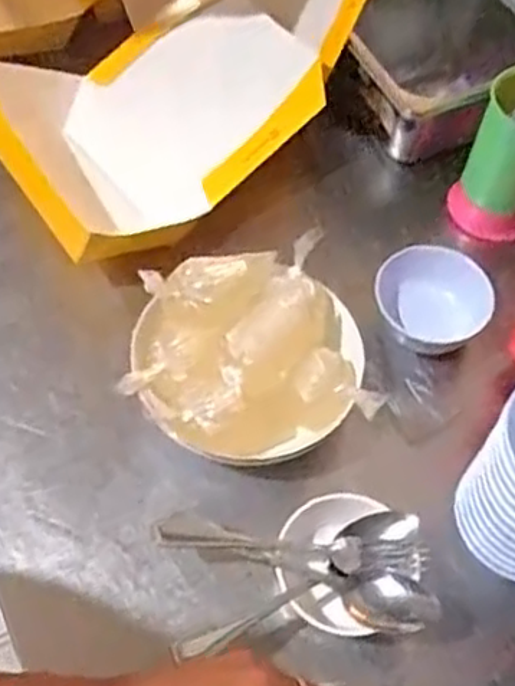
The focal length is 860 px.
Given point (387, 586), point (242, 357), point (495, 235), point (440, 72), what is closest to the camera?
point (387, 586)

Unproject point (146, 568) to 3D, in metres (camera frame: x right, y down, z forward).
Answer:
(-0.077, 0.157, 0.594)

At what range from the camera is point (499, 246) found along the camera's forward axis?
0.799 metres

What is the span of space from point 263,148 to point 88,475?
1.020 feet

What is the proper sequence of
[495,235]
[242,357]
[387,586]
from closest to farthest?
[387,586] → [242,357] → [495,235]

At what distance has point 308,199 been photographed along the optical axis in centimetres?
81.4

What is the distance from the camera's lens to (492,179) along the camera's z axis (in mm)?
761

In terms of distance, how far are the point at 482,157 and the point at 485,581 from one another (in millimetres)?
361

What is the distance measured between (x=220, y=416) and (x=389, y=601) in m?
0.166

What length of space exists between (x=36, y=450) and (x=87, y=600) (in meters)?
0.124

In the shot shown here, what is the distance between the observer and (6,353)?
2.282 ft

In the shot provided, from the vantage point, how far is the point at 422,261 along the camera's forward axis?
2.322 ft

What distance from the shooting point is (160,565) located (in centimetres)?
59.4

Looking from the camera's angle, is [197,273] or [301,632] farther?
[197,273]

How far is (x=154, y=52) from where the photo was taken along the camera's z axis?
805 mm

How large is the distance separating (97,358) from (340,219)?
0.285 m

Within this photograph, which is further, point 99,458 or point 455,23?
point 455,23

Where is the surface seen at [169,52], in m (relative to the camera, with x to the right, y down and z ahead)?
(-0.083, -0.273, 0.807)

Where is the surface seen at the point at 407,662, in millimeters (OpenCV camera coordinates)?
(103, 219, 587)

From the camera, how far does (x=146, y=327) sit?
642mm

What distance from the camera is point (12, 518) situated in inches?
24.45

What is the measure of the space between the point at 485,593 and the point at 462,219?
1.156 feet

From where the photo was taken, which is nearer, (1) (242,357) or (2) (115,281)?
(1) (242,357)
